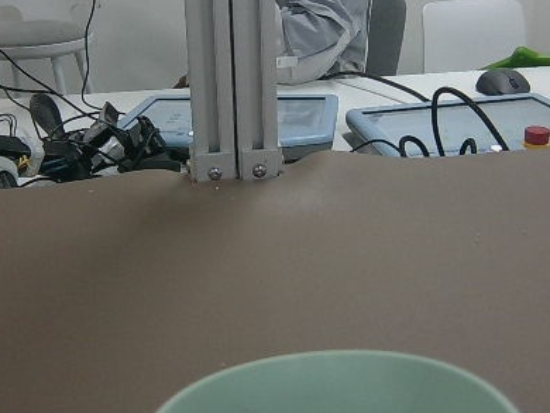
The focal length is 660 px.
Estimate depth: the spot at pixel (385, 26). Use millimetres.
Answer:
1442 mm
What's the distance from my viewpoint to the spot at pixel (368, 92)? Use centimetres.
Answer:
110.5 cm
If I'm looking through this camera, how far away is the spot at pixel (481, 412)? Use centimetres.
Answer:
18.8 cm
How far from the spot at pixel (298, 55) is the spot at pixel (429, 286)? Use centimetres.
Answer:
85.2 cm
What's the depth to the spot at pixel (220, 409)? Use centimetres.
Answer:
19.1 cm
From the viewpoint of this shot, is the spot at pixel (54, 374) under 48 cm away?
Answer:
yes
